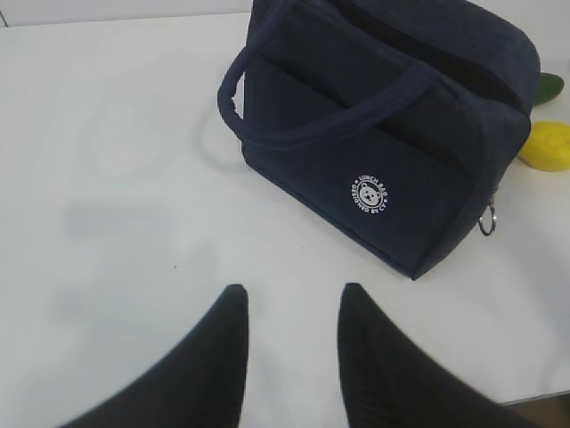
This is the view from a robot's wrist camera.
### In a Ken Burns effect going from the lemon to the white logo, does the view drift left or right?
left

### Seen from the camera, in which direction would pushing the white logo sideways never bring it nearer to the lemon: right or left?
left

